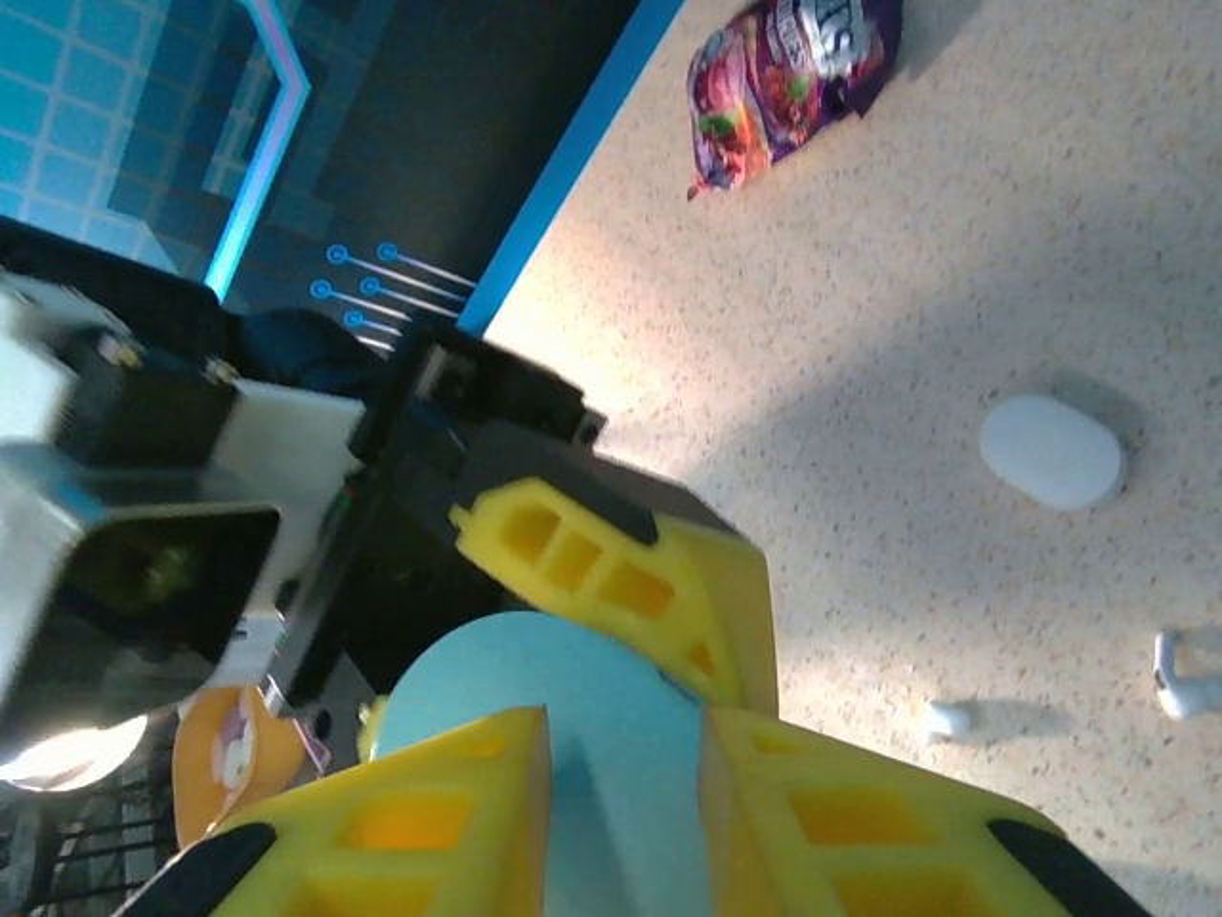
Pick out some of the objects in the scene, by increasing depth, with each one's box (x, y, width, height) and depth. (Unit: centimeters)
white earbud: [1153, 630, 69, 90]; 28.2 cm
white earbud: [920, 701, 54, 42]; 34.5 cm
purple snack bag: [687, 0, 214, 199]; 44.2 cm
black blue desk mat: [0, 0, 680, 348]; 61.3 cm
orange bowl: [172, 686, 134, 162]; 88.6 cm

